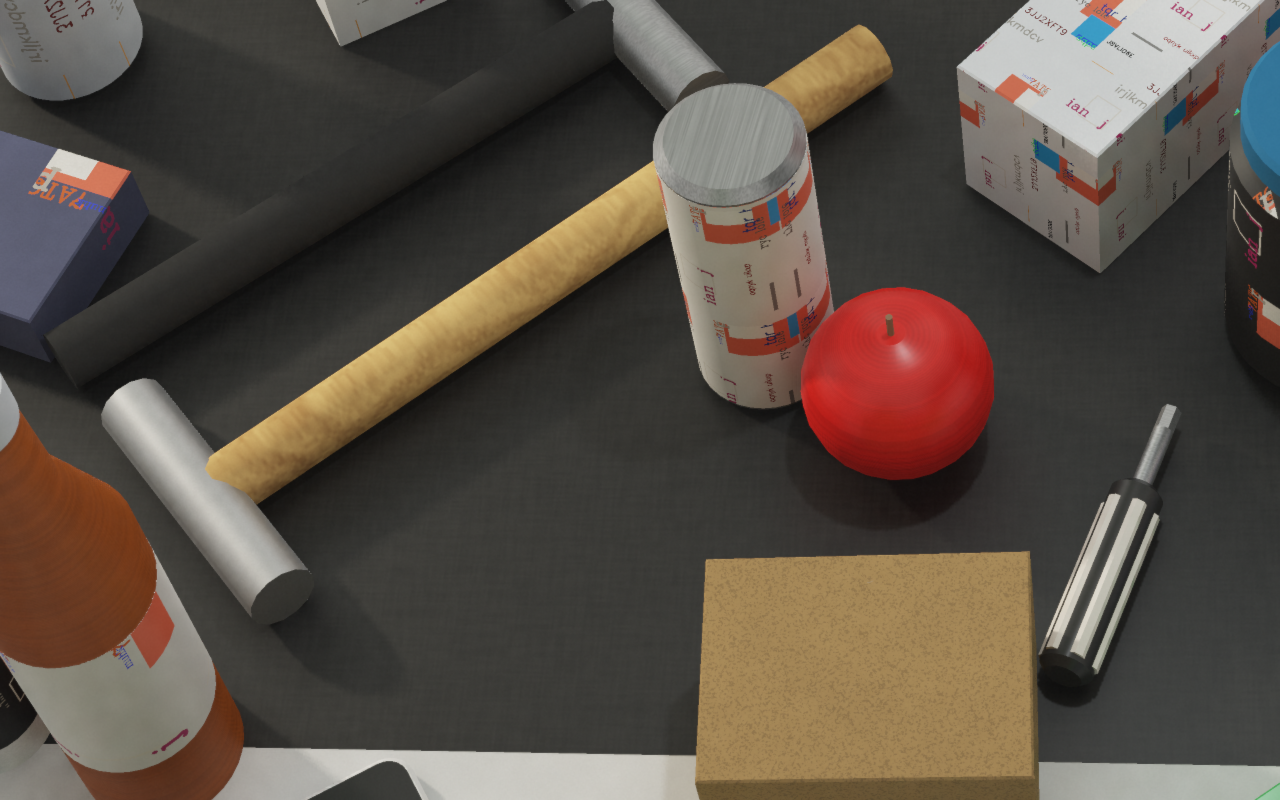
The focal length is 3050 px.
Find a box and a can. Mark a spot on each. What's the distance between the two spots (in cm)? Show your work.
Box: at (869, 678), depth ≈ 99.4 cm
Can: at (745, 238), depth ≈ 104.4 cm
Difference across the image ≈ 15.1 cm
Depth difference = 104.4 - 99.4 = 5.0 cm
Distance = √(difference across the image² + depth difference²) = √(15.1² + 5.0²) = 15.9 cm
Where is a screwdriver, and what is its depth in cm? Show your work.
Position in the image: (1107, 567)
Edge pixels: (1089, 533), (1144, 556)
Size in the image = √((1144 - 1089)² + (556 - 533)²) = 60 px
Physical size ≈ 2.0 cm
Depth = focal length · physical size / size in the image = 3050 · 2.0 / 60 = 101.7 cm
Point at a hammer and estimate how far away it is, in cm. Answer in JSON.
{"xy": [411, 362], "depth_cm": 114.3}
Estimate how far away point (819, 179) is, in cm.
119.3
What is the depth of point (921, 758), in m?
0.97
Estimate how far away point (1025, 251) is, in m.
1.16
